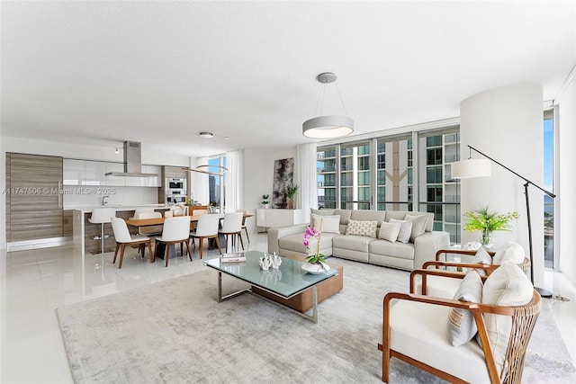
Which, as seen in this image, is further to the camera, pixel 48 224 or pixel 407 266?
pixel 48 224

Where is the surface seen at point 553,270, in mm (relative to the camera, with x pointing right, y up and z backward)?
(4070, -1202, -3977)

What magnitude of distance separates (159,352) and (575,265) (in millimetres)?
4790

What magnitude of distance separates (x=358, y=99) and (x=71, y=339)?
13.5ft

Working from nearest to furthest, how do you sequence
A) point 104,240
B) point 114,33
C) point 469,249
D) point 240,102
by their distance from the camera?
1. point 114,33
2. point 469,249
3. point 240,102
4. point 104,240

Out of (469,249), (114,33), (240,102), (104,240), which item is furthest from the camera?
(104,240)

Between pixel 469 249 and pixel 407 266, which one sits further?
pixel 407 266

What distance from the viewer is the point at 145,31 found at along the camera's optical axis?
2.09 m

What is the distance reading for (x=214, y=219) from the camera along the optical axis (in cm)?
493

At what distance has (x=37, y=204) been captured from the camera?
20.0 feet

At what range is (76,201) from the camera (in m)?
7.00

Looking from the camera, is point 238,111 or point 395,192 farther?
point 395,192

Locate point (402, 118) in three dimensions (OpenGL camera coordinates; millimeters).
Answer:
(2091, 1345, -4719)

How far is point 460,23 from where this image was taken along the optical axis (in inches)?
80.3

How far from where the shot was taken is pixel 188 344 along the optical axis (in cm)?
209

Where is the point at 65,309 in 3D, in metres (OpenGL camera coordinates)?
(-2.35, -1.24, -2.73)

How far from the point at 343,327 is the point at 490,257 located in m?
1.55

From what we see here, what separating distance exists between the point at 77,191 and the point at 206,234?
4737 millimetres

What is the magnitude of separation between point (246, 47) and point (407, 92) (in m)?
2.28

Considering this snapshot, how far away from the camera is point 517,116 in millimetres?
3287

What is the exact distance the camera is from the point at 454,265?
7.64ft

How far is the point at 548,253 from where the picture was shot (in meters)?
4.08

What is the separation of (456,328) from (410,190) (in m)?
4.71
